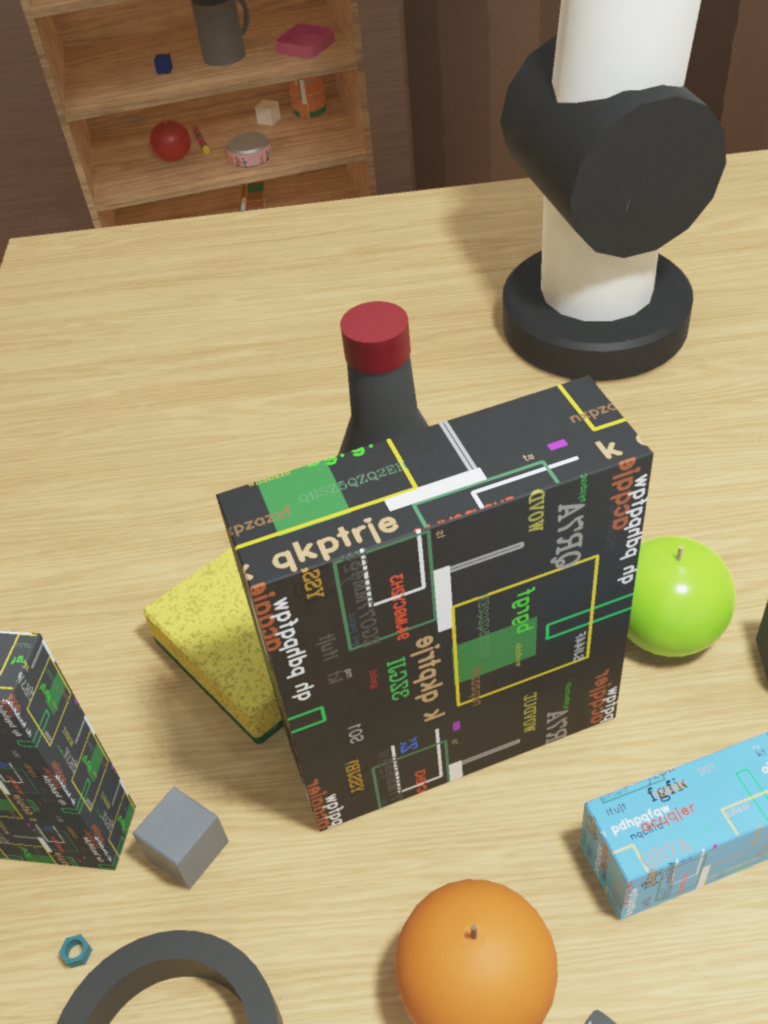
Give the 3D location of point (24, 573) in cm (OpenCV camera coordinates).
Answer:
(-23.7, 4.1, 67.9)

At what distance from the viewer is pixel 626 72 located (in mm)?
622

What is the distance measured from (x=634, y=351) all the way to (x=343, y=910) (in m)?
0.436

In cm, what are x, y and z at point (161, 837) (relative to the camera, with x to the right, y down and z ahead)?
(-11.0, 16.1, 50.9)

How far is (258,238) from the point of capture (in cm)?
93.5

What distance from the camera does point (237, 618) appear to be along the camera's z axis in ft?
1.955

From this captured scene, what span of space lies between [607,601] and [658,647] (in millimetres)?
98

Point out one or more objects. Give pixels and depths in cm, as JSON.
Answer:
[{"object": "box", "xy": [445, 593], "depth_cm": 43.4}, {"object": "block", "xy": [181, 837], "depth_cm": 50.8}]

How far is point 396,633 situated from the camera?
0.441 metres

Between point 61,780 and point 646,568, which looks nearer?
point 61,780

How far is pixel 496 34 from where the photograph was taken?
5.464 feet

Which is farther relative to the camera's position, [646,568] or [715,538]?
[715,538]

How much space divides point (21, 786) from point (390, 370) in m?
0.254

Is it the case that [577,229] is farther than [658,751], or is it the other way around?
[577,229]

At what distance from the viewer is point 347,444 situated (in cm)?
49.3

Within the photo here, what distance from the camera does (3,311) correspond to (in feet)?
2.921

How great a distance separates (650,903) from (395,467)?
0.247 meters

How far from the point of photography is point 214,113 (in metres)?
2.192
